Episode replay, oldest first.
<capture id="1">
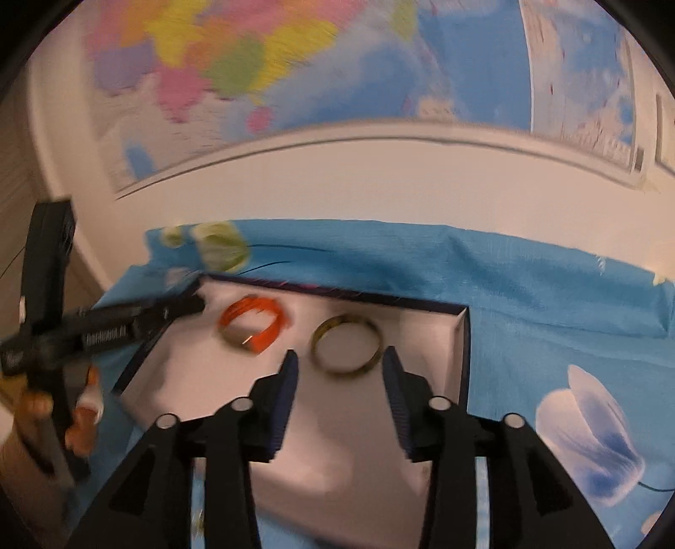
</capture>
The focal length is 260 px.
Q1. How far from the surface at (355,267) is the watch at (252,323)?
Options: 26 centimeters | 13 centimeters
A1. 13 centimeters

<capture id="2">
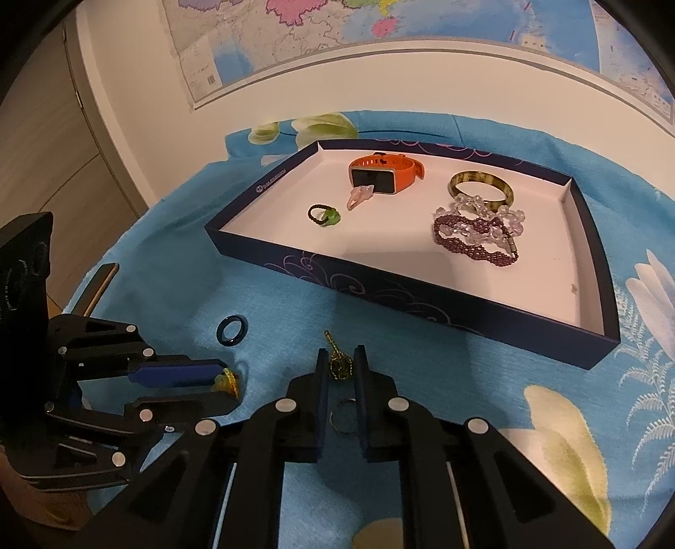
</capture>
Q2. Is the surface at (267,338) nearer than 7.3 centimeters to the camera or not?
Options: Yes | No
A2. No

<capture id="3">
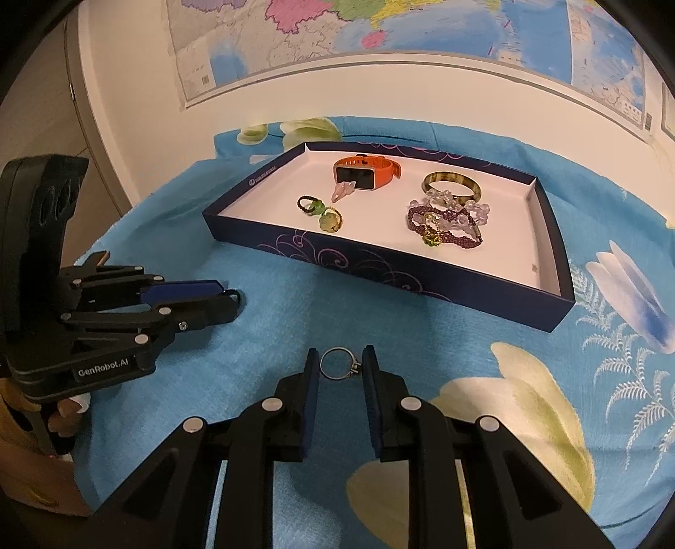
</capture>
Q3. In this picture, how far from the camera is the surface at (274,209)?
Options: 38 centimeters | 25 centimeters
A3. 25 centimeters

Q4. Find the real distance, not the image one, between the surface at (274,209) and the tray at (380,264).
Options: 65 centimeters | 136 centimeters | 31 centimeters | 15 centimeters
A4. 15 centimeters

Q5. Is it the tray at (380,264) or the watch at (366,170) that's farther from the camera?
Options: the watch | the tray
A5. the watch

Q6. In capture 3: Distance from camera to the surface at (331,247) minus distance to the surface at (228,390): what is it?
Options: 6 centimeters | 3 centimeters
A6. 3 centimeters

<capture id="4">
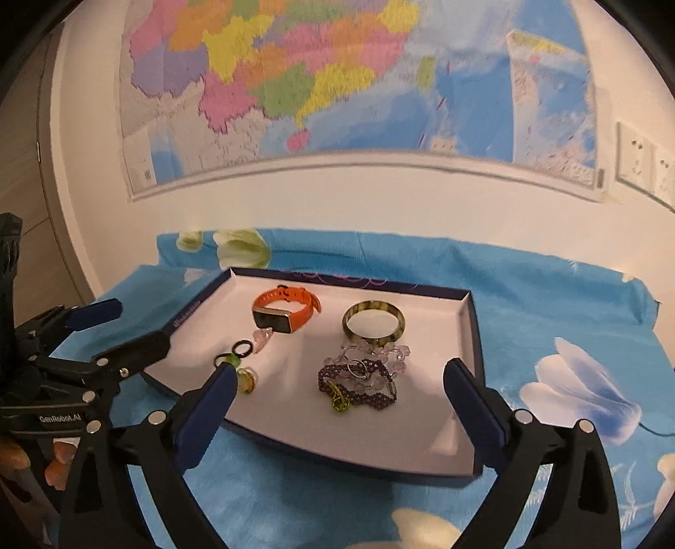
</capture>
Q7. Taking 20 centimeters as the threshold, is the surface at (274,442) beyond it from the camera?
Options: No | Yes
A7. No

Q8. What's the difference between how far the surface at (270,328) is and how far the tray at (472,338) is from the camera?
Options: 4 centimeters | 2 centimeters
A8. 4 centimeters

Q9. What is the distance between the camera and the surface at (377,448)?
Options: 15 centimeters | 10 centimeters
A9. 15 centimeters

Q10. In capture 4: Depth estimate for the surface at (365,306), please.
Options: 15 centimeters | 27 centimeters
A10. 27 centimeters

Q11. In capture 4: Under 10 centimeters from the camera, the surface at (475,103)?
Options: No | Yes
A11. No

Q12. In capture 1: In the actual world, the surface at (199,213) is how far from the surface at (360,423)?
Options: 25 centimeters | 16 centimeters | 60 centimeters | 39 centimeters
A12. 39 centimeters

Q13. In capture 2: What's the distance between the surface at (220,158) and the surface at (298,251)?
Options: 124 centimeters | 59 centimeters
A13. 59 centimeters

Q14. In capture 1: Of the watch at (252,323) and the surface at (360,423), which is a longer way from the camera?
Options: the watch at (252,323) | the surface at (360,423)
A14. the watch at (252,323)

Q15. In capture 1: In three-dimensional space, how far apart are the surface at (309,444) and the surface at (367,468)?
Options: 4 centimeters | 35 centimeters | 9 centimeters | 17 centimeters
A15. 4 centimeters

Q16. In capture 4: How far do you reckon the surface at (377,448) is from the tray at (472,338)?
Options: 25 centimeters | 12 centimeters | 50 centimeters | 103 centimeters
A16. 12 centimeters

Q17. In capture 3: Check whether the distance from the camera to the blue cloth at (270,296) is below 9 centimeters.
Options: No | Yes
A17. No

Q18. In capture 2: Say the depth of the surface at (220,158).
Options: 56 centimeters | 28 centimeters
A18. 56 centimeters

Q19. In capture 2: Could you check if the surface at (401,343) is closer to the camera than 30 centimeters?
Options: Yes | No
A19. Yes

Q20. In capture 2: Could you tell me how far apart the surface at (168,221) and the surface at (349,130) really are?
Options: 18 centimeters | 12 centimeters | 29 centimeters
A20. 29 centimeters

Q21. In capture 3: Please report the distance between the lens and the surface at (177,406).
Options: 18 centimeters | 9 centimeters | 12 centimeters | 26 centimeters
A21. 12 centimeters

